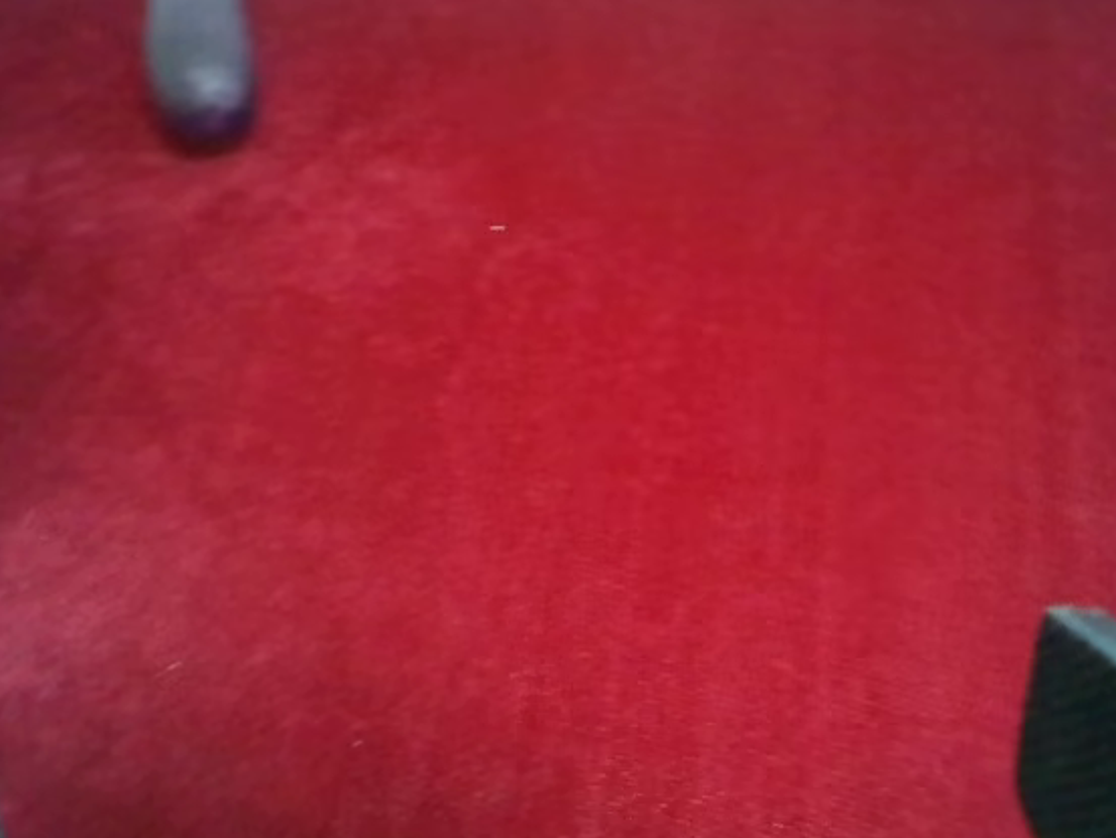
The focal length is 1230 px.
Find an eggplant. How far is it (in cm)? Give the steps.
Pixel: (196, 39)
Endpoints: (144, 50), (250, 42)
Size in the image = √((250 − 144)² + (50 − 42)²) = 106 px
Physical size ≈ 4.3 cm
Distance from the camera = focal length × physical size ÷ size in the image = 1230 × 4.3 ÷ 106 = 49.9 cm
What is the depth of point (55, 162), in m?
0.524
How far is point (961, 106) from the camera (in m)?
0.506
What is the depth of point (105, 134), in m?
0.531
